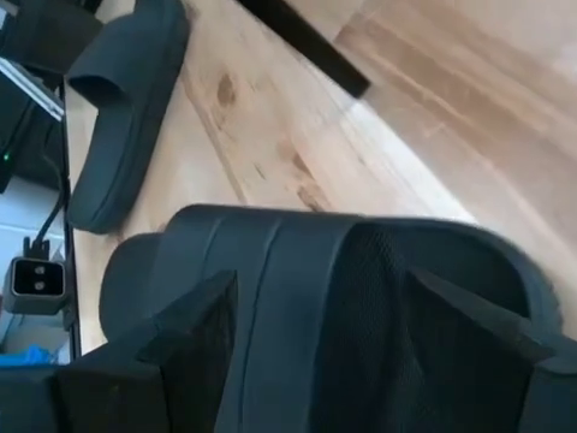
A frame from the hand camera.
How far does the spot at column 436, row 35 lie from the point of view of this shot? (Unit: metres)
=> Roughly 0.178 metres.
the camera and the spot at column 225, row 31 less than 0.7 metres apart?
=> yes
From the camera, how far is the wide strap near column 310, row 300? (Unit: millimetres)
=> Approximately 122 millimetres.
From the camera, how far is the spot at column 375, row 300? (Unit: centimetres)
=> The spot at column 375, row 300 sits about 13.0 centimetres away.
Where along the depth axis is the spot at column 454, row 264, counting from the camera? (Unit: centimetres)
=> The spot at column 454, row 264 sits about 11.8 centimetres away.
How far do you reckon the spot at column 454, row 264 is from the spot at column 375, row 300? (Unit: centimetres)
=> They're about 2.8 centimetres apart.
